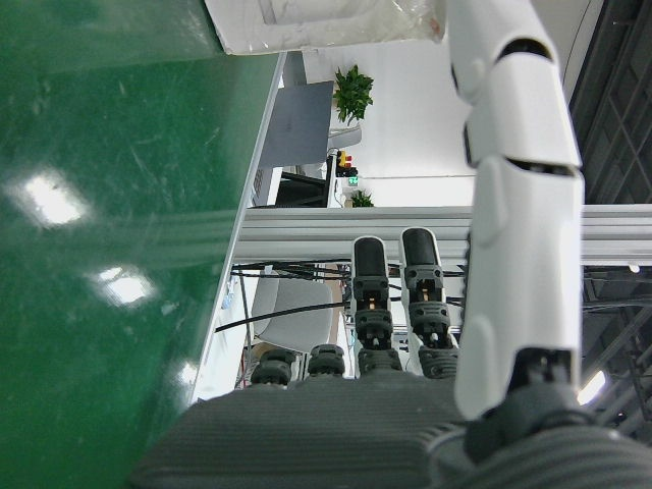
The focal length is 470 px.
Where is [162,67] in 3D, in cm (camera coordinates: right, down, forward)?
(-8.4, -9.2, 24.0)

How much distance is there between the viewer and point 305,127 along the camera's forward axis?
1248 mm

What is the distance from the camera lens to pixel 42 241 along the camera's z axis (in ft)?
0.509

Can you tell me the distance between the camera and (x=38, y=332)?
0.502 ft

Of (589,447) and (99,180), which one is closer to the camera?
(589,447)

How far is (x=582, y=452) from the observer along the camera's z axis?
0.061 meters

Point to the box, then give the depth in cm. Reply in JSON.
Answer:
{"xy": [326, 26], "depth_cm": 29.5}

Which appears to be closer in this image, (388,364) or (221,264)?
(388,364)

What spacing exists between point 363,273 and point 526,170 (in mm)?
158

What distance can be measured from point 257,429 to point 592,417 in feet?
0.182

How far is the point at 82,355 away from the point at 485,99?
0.165m

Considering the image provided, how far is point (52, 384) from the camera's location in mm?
160

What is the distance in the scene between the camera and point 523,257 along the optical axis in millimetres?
73

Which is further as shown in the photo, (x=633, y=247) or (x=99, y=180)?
(x=633, y=247)

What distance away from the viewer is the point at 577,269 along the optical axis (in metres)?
0.073

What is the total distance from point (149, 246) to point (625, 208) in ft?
1.499

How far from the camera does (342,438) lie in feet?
0.274

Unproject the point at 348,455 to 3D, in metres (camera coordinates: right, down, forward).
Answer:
(0.004, 0.035, 0.080)
